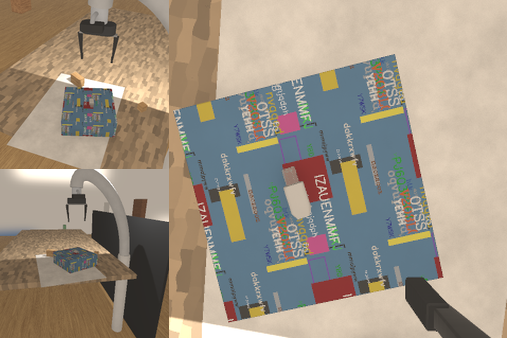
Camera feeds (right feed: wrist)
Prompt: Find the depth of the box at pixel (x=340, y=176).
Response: 32.8 cm

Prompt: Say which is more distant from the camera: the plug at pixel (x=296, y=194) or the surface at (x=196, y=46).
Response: the surface at (x=196, y=46)

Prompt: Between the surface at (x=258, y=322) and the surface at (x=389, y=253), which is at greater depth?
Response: the surface at (x=258, y=322)

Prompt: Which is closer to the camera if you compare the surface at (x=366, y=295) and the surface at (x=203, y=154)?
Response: the surface at (x=203, y=154)

